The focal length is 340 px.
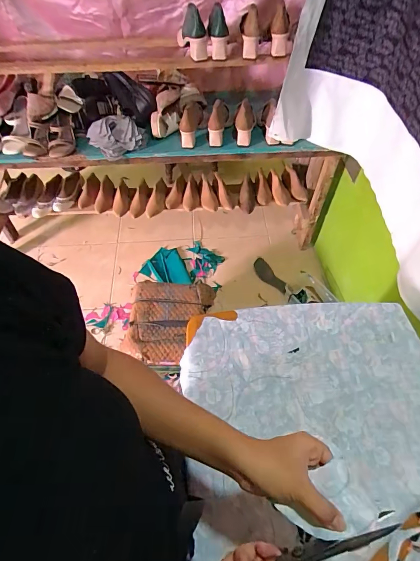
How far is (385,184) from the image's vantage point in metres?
1.128

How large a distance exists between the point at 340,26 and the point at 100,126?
0.864 meters

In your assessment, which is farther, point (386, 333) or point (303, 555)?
point (386, 333)

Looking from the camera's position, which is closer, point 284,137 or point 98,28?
point 284,137

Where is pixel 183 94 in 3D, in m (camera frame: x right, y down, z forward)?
(-0.099, -0.695, 1.259)

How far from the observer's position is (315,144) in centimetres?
124.3

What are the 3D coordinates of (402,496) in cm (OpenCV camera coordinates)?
(29.3, 32.9, 51.3)

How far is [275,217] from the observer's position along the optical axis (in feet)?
6.142

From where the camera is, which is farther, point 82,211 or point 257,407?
point 82,211

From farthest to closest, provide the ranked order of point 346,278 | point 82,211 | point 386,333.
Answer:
point 346,278 → point 82,211 → point 386,333

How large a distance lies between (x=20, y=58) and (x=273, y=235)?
1370mm

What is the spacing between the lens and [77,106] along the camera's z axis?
1299mm

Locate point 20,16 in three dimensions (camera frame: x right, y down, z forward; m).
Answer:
(-0.705, -0.979, 1.253)

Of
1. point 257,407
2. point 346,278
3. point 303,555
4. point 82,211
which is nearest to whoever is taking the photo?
point 303,555

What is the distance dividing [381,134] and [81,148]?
107.4cm

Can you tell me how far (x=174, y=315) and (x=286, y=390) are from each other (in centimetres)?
68.7

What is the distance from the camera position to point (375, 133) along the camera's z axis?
1.180 meters

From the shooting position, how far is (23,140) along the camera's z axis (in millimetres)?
1261

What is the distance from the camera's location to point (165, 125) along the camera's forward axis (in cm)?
126.2

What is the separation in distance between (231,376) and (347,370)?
0.734 feet

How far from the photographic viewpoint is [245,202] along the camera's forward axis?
1.690 meters

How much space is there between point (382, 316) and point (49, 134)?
1.290m

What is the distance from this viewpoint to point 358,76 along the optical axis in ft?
3.720
